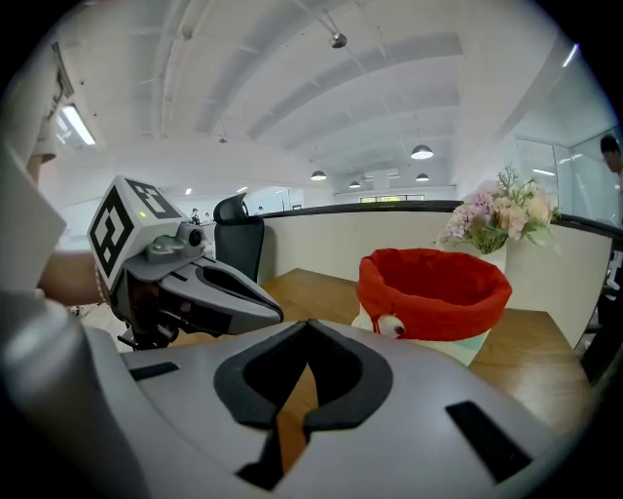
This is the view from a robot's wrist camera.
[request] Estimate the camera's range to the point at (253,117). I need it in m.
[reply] I'd estimate 2.863 m.
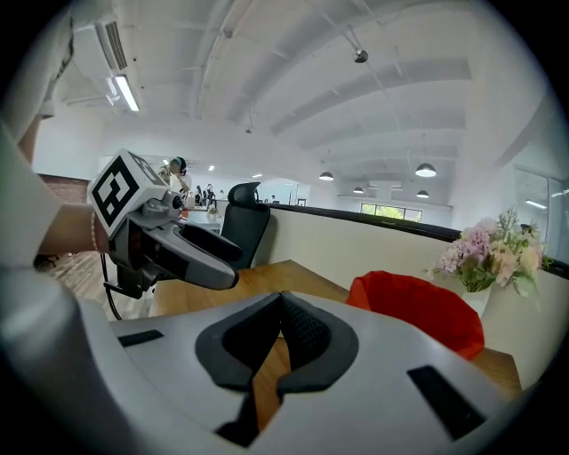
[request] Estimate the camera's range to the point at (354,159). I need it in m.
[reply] I'd estimate 4.467 m.
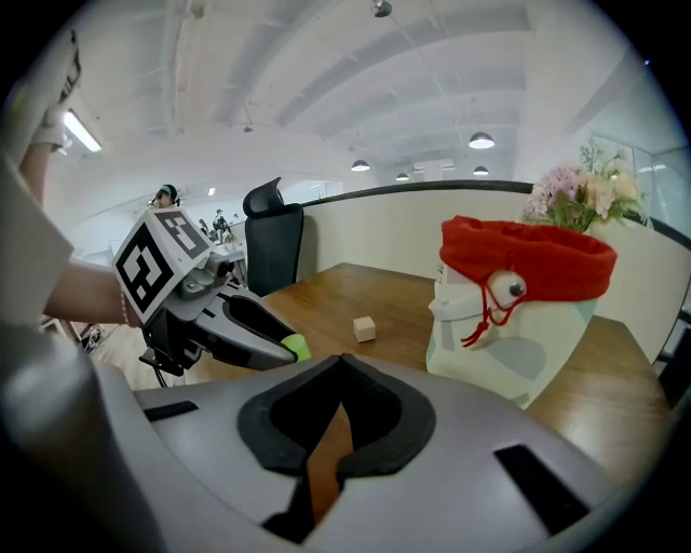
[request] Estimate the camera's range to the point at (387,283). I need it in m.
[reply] I'd estimate 0.469 m.
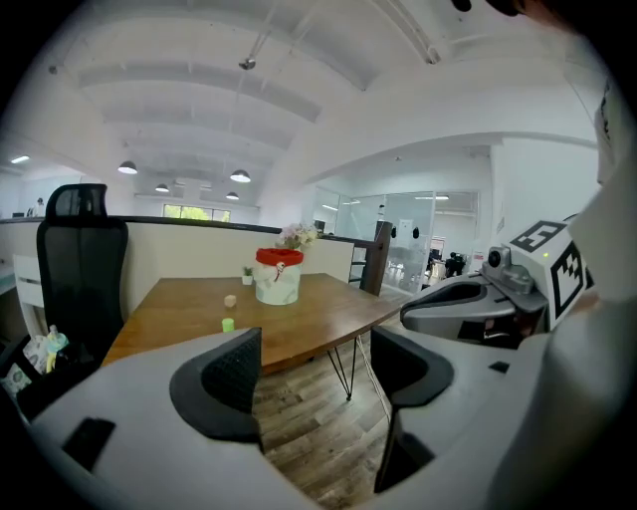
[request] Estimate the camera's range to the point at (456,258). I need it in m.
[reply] I'd estimate 3.234 m.
